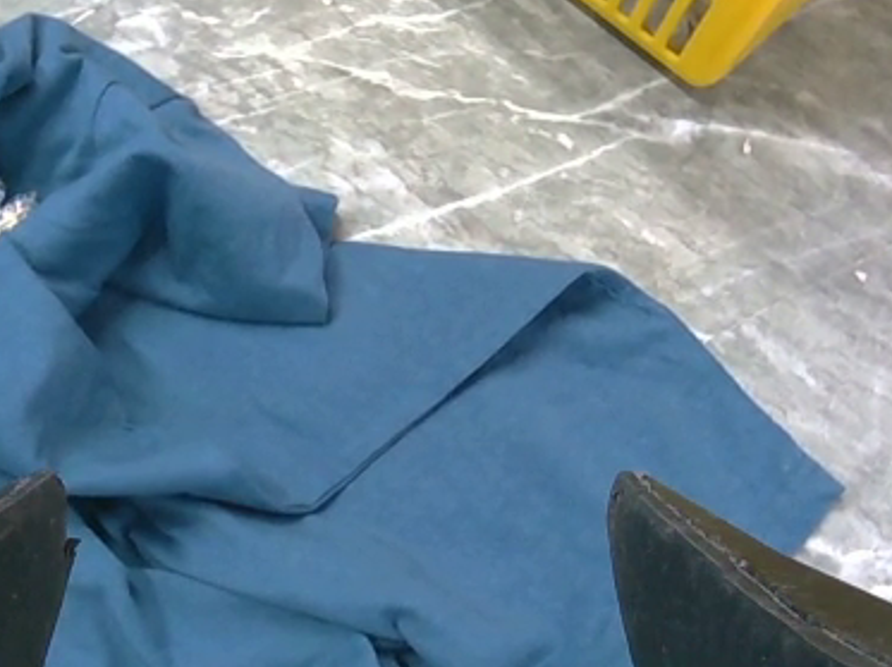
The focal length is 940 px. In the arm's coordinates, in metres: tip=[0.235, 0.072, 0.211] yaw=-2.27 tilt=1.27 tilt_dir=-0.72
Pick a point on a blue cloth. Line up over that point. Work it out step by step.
Blue cloth: pixel (338, 457)
Where the gripper would land: (328, 640)
Offset right in the image ≈ 0.003 m
Offset up in the image ≈ 0.070 m
Image right, in the arm's axes = (cos(yaw), sin(yaw)) = (cos(-2.27), sin(-2.27)) = (-0.644, -0.765)
Image up, in the arm's axes = (-sin(yaw), cos(yaw)) = (0.765, -0.644)
Move = offset right × image right + offset up × image up = 0.003 × (-0.644, -0.765) + 0.070 × (0.765, -0.644) = (0.052, -0.047) m
Goal = tip + move = (0.235, 0.072) + (0.052, -0.047) = (0.287, 0.025) m
Distance to move = √(0.052² + (-0.047)²) = 0.070 m
Lined up before moving (within 0.02 m)? 0.070 ≥ 0.02, so no
